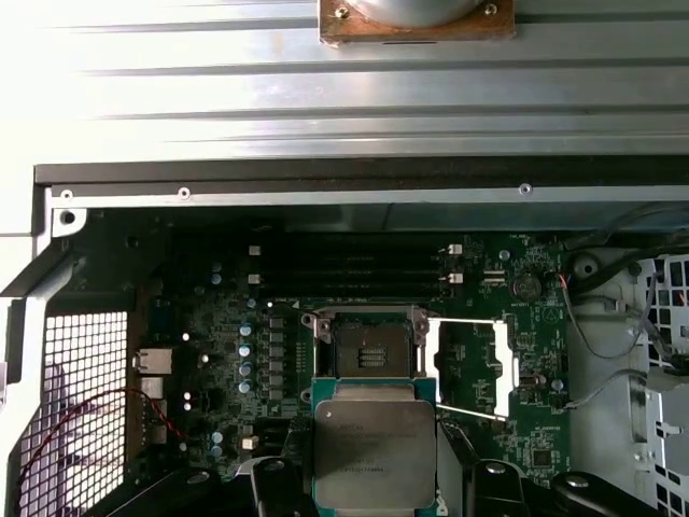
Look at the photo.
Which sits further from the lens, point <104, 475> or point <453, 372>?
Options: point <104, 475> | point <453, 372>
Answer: point <453, 372>
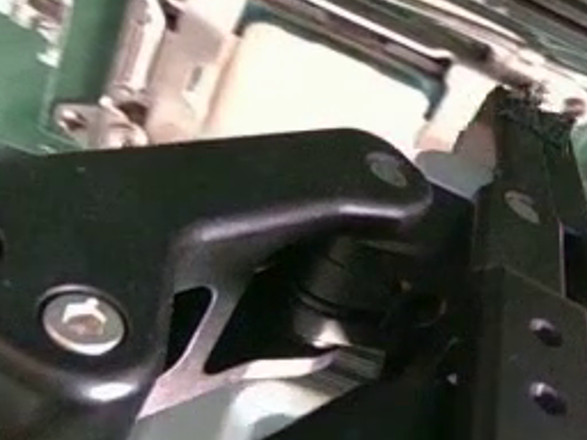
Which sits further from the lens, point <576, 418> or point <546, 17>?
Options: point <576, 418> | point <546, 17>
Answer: point <546, 17>
